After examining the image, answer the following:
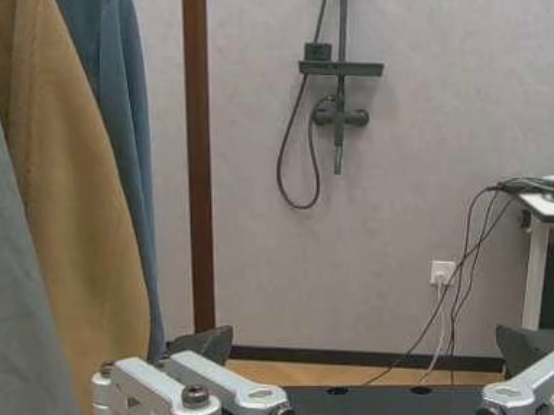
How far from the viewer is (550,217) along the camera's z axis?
1291mm

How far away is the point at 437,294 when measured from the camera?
180.6cm

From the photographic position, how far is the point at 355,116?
1.66 metres

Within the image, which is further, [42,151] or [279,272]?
[279,272]

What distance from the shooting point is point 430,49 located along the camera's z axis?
5.338ft

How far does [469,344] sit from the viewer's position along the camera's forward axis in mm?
1829

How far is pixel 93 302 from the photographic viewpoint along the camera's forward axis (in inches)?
17.61

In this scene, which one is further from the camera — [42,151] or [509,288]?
[509,288]

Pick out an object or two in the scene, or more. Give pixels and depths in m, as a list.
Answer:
- garment [110,41]: 0.489 m

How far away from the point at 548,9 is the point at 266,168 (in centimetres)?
103.0

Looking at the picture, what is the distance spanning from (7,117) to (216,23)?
141.7 cm

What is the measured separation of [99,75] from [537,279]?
1.50m

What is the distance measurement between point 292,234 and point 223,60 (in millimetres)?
635

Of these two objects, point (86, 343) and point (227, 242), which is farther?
point (227, 242)

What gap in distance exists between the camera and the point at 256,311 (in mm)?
1908

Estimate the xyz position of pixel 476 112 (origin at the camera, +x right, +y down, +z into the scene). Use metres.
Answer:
(0.651, -0.311, 1.644)

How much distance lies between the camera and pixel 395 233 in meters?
1.77

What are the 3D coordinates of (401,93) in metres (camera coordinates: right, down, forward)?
(0.408, -0.373, 1.670)
